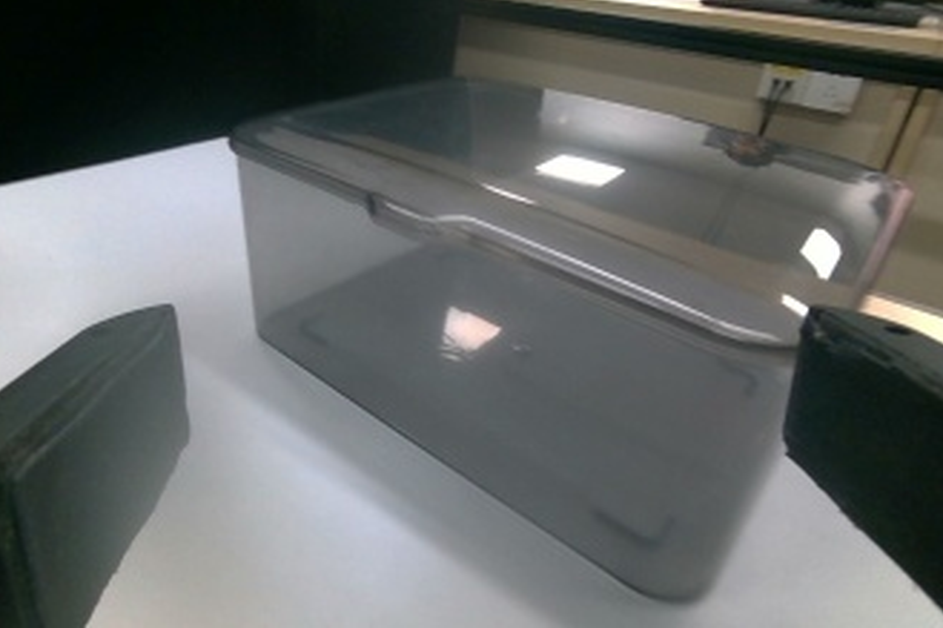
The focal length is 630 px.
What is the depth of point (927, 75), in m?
0.847
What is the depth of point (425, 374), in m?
0.224
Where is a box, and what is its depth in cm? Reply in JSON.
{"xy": [546, 259], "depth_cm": 17.1}
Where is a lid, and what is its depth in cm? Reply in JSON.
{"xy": [786, 219], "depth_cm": 20.1}
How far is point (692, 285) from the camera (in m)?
0.155
